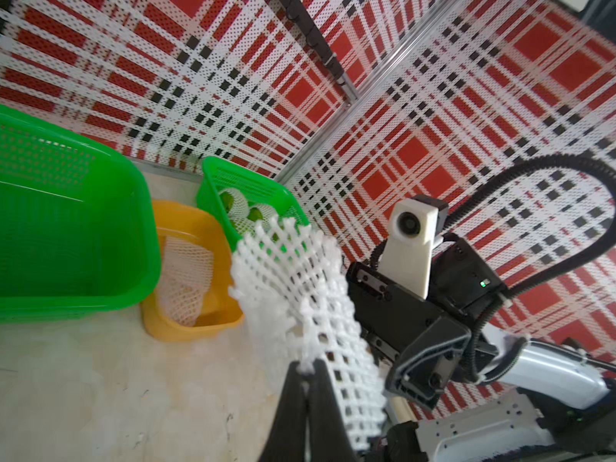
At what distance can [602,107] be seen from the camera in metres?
0.60

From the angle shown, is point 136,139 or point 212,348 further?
point 136,139

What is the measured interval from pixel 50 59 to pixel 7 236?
0.28 meters

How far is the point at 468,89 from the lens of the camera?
28.80 inches

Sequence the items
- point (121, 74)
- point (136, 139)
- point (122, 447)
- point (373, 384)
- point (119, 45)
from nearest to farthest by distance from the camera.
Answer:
1. point (373, 384)
2. point (122, 447)
3. point (119, 45)
4. point (121, 74)
5. point (136, 139)

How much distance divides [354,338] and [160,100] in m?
0.64

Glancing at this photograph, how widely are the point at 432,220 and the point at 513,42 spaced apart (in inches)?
31.17

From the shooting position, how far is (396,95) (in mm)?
824

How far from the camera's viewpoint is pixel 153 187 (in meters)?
0.57

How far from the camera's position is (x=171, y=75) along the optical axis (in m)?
0.52

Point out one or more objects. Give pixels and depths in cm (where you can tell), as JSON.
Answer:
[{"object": "yellow bin", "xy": [188, 332], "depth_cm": 37.4}, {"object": "mesh", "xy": [292, 287]}]

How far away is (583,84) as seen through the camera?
0.62 meters

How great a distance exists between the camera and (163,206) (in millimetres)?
487

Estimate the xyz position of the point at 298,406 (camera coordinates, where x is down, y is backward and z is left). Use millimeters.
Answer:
(45, -72, 3)

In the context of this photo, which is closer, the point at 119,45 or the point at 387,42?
the point at 119,45

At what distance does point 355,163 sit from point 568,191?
0.55 metres

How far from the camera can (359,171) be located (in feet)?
2.89

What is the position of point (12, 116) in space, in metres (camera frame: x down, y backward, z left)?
(-0.137, -0.326, 0.377)
